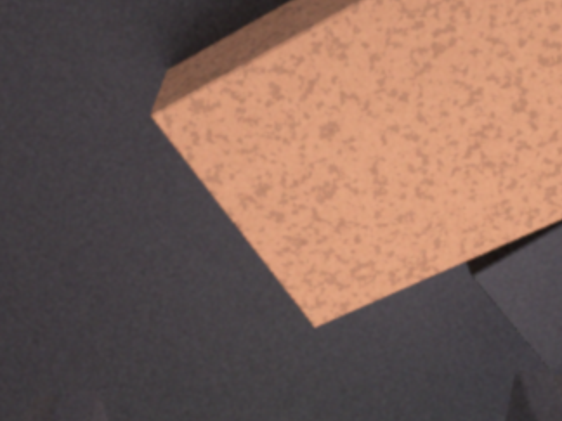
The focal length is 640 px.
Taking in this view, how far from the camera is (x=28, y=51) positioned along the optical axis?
0.737ft

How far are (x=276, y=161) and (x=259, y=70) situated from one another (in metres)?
0.032

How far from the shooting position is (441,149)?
0.204m

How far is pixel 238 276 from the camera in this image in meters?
0.282

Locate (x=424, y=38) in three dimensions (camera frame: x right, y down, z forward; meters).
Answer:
(0.042, -0.050, 0.183)

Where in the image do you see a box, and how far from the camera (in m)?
[476, 80], 0.191 m

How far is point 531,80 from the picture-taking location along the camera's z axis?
191mm

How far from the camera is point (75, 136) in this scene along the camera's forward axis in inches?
9.57

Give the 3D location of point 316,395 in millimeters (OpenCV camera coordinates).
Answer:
(18, 94, 326)

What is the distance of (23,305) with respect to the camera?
0.290m

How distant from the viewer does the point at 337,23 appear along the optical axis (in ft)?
0.594

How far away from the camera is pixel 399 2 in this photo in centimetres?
17.7

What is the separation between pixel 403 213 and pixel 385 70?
0.053 m
